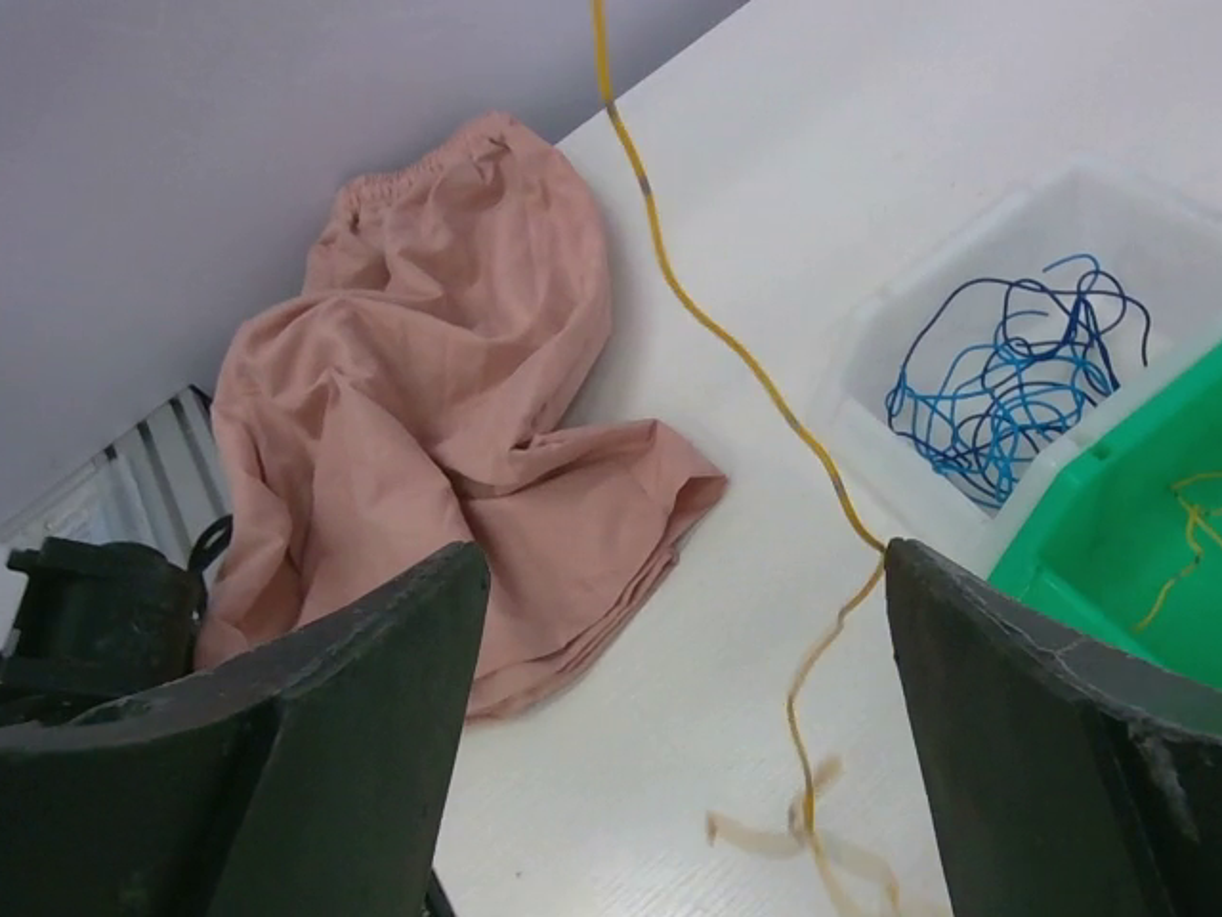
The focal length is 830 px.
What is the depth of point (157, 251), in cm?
57.9
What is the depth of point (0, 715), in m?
0.315
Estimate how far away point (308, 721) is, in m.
0.081
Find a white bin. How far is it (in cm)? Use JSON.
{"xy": [1196, 266], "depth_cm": 36.5}
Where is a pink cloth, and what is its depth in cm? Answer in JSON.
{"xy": [403, 377], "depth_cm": 50.8}
